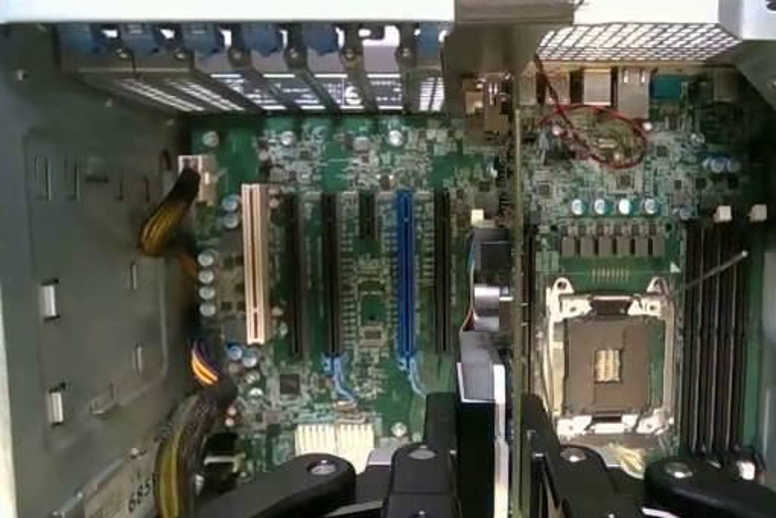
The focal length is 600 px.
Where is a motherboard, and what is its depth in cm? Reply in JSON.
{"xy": [358, 238], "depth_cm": 33.4}
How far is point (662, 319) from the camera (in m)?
0.344
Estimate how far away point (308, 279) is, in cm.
33.4
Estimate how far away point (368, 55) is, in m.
0.221
